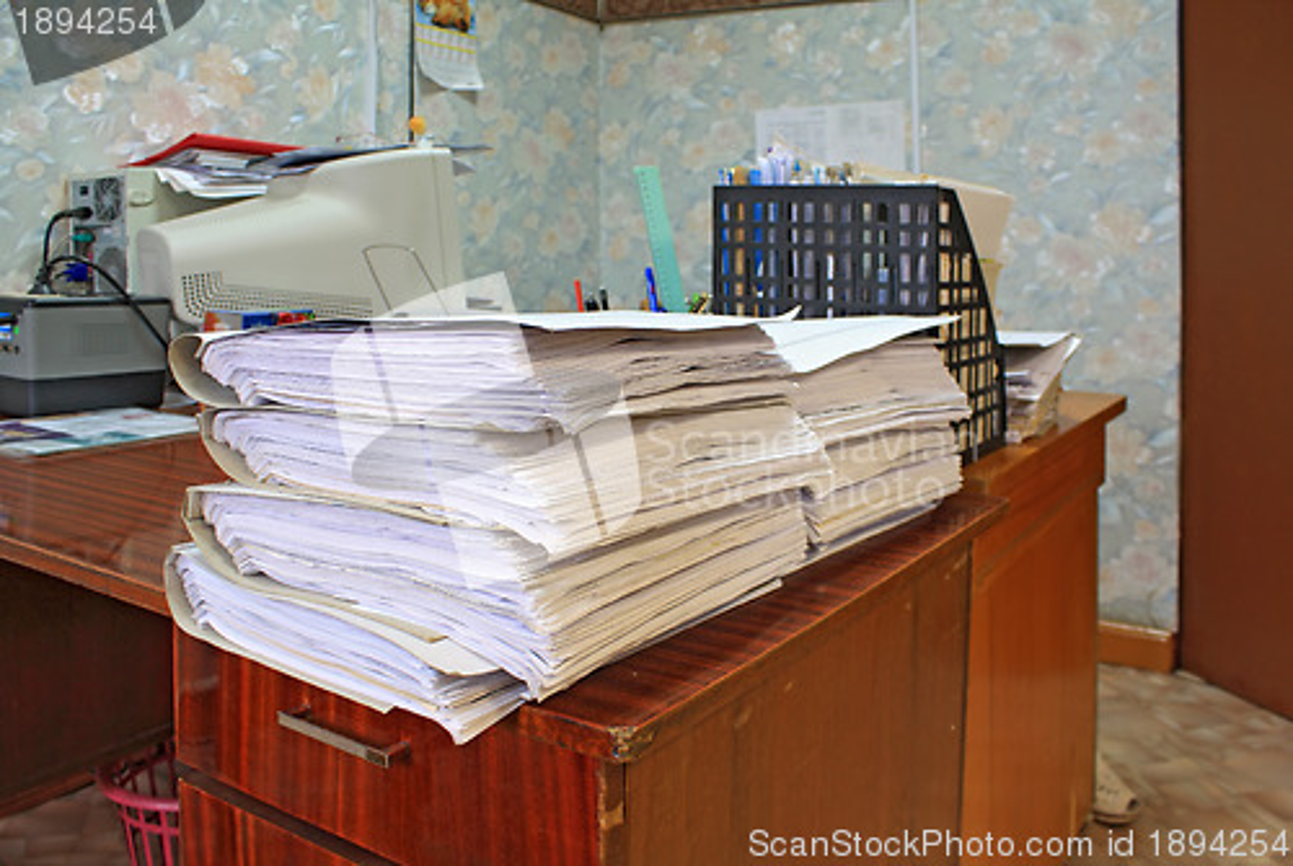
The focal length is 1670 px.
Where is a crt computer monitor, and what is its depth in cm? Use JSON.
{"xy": [316, 241], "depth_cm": 196.0}
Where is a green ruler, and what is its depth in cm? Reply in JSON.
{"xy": [660, 241], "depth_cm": 161.5}
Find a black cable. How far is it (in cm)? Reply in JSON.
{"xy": [117, 288], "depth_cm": 195.3}
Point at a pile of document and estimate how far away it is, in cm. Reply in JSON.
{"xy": [534, 492], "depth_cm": 96.8}
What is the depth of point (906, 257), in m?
1.394
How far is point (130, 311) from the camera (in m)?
1.852
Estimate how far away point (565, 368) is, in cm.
99.2
